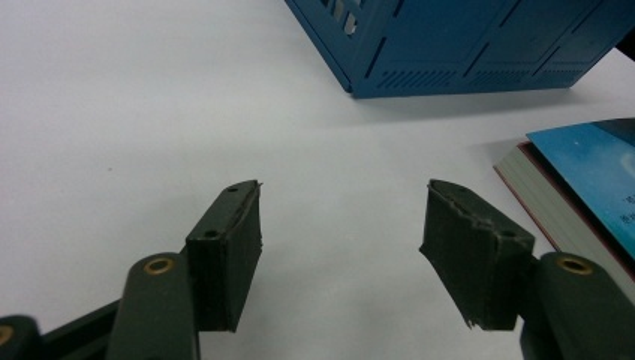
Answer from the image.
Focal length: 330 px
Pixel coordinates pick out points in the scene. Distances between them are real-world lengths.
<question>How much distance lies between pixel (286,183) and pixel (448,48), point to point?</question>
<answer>About 5.2 inches</answer>
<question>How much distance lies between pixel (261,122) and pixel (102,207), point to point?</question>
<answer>About 3.1 inches</answer>
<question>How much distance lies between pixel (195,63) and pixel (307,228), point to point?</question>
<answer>About 4.5 inches</answer>
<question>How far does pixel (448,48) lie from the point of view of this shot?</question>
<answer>About 7.6 inches</answer>
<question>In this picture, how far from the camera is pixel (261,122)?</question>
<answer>About 6.5 inches</answer>
